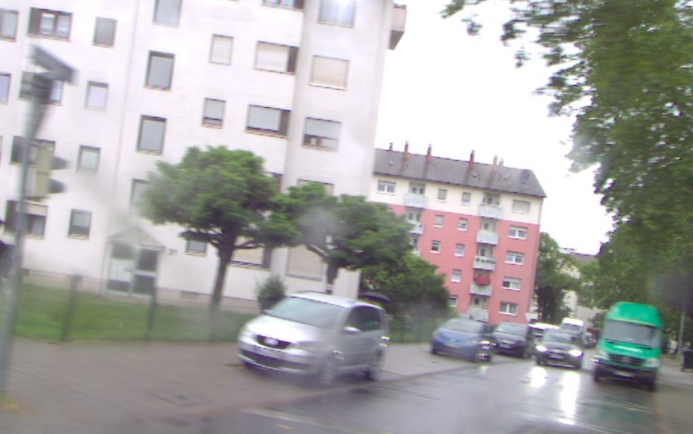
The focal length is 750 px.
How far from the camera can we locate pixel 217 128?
33.3m

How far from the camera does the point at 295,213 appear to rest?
2756 cm

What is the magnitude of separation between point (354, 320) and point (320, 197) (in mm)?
12746

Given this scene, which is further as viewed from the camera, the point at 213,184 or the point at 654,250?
the point at 654,250

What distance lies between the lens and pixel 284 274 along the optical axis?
33.9 m

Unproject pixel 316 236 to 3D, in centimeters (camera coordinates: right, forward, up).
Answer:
(-118, 2797, -69)

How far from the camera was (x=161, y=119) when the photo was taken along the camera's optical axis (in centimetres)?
3315

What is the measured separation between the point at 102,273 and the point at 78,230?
215 centimetres

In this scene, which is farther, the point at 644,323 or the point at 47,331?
the point at 644,323

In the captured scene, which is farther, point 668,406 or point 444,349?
point 444,349

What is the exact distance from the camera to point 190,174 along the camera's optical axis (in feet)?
68.3

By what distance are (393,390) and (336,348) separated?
1964mm

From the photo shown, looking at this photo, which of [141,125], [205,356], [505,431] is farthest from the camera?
[141,125]

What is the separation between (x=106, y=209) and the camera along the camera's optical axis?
1276 inches

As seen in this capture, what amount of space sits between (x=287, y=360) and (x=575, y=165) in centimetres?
2520

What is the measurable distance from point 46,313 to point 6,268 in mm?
7324

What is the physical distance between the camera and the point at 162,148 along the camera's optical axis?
33025mm

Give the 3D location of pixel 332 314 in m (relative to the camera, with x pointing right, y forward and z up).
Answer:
(-0.34, 16.81, -2.09)

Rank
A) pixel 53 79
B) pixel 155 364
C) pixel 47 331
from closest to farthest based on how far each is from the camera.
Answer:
pixel 53 79 → pixel 155 364 → pixel 47 331

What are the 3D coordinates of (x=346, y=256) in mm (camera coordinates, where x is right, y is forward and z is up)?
(-75, 27268, -1395)

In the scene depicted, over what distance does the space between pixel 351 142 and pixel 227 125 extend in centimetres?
569

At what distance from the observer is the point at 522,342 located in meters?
37.1

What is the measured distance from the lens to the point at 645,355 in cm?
2533
